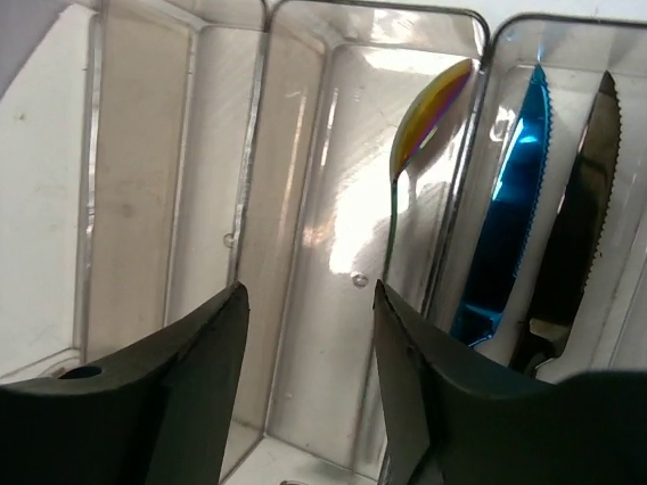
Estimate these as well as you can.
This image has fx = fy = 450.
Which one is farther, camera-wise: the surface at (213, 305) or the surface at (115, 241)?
the surface at (115, 241)

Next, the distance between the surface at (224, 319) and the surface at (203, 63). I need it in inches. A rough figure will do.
7 in

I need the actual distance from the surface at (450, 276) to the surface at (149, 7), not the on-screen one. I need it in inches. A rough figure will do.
8 in

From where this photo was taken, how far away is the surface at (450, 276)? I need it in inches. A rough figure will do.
8 in

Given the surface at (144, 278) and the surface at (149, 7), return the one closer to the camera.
the surface at (149, 7)

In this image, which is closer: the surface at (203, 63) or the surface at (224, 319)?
the surface at (224, 319)

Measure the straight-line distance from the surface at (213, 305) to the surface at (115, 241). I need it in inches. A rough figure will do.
7 in

